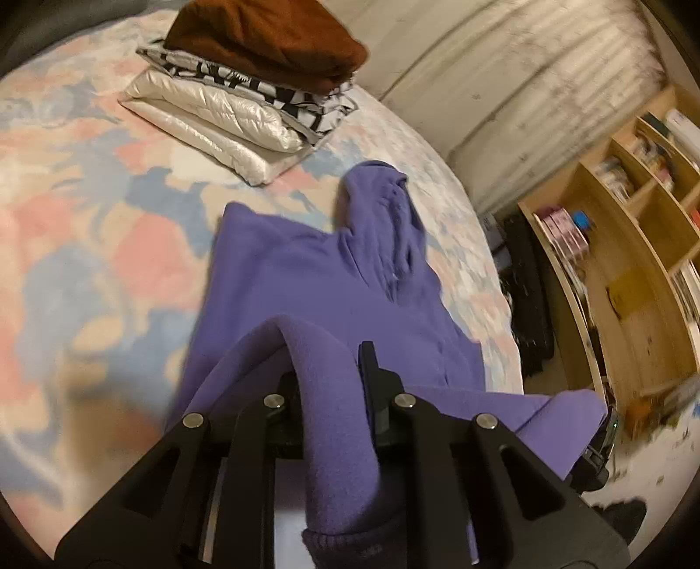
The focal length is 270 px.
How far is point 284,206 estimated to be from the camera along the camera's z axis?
0.342m

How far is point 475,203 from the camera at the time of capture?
4.692 ft

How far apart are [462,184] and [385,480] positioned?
1625mm

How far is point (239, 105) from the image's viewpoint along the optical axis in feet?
0.892

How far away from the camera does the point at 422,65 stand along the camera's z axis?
98.6cm

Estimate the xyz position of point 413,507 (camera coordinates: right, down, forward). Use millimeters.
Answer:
(15, 52, 44)

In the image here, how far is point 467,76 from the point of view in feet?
3.221

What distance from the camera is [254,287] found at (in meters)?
0.240

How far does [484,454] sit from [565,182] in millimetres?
1774

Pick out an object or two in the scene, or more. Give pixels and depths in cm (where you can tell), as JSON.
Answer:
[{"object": "purple hoodie", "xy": [306, 280], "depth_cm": 28.6}, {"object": "wooden bookshelf", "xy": [635, 245]}]

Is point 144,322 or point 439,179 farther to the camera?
point 439,179

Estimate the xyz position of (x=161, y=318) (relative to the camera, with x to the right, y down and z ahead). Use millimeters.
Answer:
(-148, 32, 180)

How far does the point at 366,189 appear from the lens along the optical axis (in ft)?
1.495

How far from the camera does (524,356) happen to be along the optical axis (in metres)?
1.021

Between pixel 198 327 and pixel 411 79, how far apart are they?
4.639 feet

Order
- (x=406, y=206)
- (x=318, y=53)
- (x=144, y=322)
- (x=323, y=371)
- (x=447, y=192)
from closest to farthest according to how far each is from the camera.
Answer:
(x=323, y=371) → (x=144, y=322) → (x=318, y=53) → (x=406, y=206) → (x=447, y=192)

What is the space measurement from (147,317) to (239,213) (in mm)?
140

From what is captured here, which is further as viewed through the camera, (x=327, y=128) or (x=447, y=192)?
(x=447, y=192)
